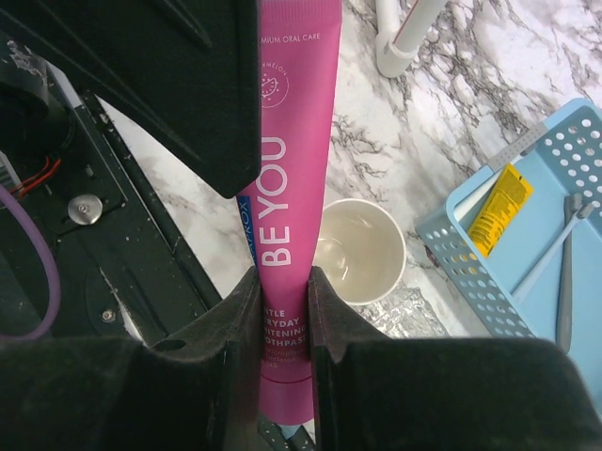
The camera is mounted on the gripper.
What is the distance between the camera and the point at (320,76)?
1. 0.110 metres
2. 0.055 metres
1
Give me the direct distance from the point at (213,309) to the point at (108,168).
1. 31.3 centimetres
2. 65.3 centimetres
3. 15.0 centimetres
1
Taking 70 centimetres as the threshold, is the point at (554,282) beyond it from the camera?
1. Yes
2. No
2
